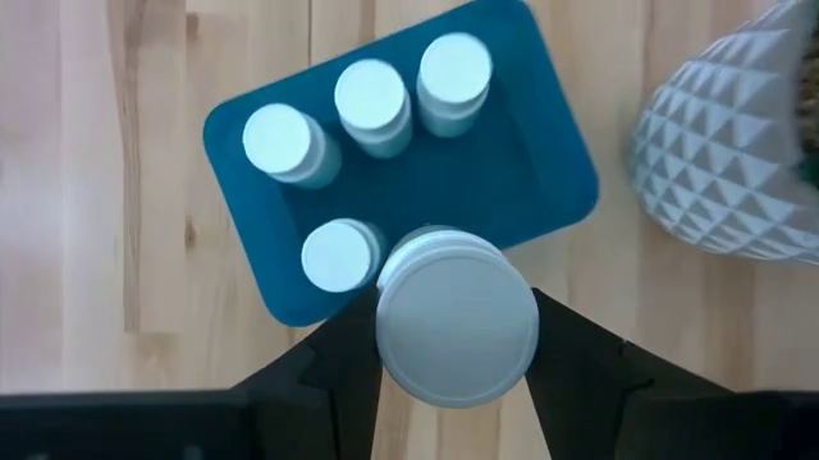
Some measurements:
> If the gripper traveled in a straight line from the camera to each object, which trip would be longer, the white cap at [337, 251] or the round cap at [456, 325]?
the white cap
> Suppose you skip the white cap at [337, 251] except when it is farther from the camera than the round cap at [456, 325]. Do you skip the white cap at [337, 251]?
no
